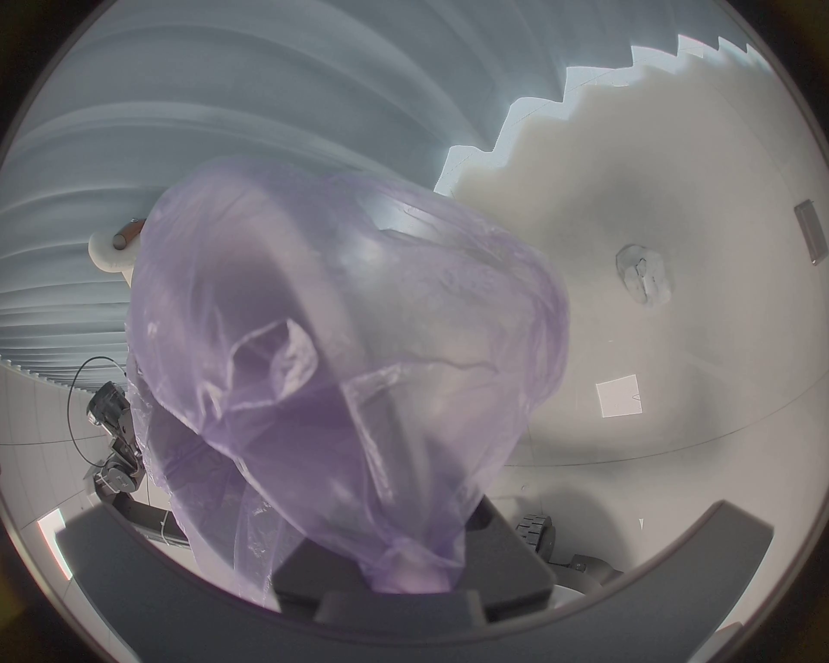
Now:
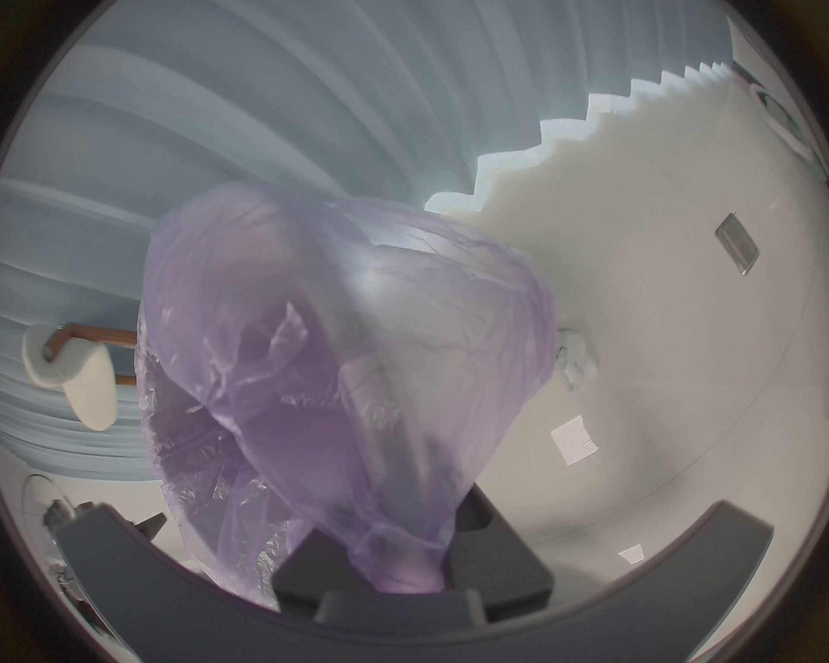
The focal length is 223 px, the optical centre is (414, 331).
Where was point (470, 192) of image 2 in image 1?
[555, 99]
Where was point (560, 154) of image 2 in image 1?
[647, 78]
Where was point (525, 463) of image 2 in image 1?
[582, 378]
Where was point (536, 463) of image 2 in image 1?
[593, 380]
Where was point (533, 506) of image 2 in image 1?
[581, 426]
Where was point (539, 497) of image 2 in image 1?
[588, 417]
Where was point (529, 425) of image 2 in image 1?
[594, 339]
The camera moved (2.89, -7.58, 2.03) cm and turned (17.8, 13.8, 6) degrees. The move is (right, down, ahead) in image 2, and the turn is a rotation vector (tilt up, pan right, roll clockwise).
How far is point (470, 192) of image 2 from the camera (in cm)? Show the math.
Same point in image 1: (555, 99)
Lens distortion: too large to triangulate
Depth by eye ≈ 46.5 cm
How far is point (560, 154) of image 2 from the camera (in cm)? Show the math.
Same point in image 1: (647, 78)
Lens distortion: too large to triangulate
Depth by eye ≈ 36.2 cm
